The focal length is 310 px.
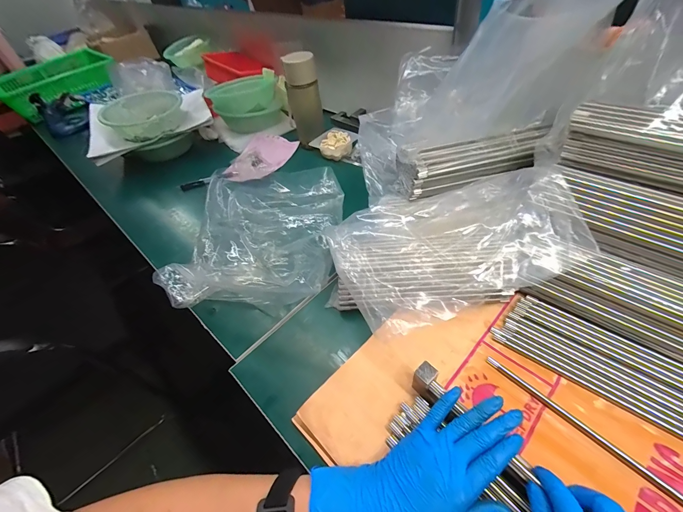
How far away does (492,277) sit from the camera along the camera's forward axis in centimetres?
39.4

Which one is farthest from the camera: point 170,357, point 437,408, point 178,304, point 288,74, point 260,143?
point 170,357

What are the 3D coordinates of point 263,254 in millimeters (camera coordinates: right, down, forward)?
(-136, -2, 534)

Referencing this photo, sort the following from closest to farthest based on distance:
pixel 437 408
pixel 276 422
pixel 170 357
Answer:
pixel 437 408
pixel 276 422
pixel 170 357

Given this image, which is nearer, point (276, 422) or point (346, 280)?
point (276, 422)

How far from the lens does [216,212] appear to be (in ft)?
2.009

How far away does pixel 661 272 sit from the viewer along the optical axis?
35.8 cm

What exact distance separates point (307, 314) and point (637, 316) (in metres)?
0.411

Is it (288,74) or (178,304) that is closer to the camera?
(178,304)

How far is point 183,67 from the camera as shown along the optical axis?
3.611ft

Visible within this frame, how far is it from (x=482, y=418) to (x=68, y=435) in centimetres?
124.4

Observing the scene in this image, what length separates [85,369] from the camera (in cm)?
84.4

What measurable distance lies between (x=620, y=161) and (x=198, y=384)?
4.291 ft

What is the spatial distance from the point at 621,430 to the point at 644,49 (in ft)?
1.274

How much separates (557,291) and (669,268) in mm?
110

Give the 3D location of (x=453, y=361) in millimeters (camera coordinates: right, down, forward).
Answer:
(140, 132, 384)

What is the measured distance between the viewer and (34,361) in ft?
2.319

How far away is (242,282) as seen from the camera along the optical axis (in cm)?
49.1

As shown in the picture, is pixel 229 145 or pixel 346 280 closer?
pixel 346 280

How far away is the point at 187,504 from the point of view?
0.285 metres

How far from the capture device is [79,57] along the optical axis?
1.203 metres

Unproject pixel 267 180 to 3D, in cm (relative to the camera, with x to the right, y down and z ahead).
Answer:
(-16.3, -16.7, 67.3)

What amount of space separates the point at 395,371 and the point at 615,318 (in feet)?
0.907
